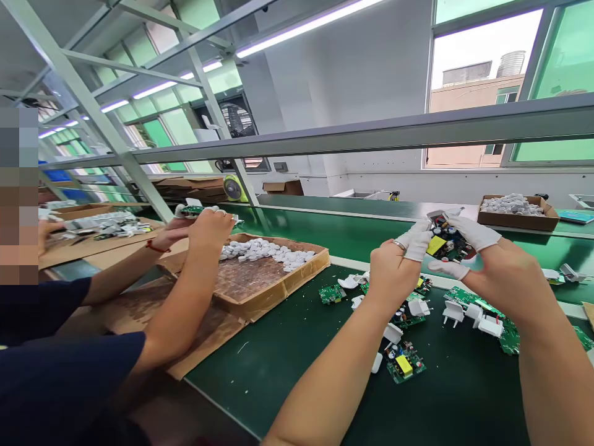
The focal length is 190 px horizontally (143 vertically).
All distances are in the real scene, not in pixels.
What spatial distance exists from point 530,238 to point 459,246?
2.581 feet

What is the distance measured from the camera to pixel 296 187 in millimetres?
3099

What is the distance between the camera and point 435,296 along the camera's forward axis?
33.2 centimetres

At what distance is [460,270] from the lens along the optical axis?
13.8cm

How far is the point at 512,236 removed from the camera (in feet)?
1.750

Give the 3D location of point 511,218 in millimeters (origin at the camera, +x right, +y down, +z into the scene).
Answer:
(806, -22, 521)

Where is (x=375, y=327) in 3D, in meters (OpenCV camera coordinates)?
(0.071, 0.133, 0.172)

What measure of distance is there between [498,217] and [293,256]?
809 millimetres

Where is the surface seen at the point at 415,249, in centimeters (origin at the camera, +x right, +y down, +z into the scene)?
(10.8, 3.4, 15.8)

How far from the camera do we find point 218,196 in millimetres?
1954

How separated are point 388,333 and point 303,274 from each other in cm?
25.6

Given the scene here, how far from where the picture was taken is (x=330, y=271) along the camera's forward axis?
0.545m

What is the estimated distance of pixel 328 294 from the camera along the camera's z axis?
42.9 centimetres

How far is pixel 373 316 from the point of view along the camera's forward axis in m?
0.172

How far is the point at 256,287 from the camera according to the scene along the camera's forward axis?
0.556 metres

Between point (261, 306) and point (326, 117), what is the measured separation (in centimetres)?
228.3
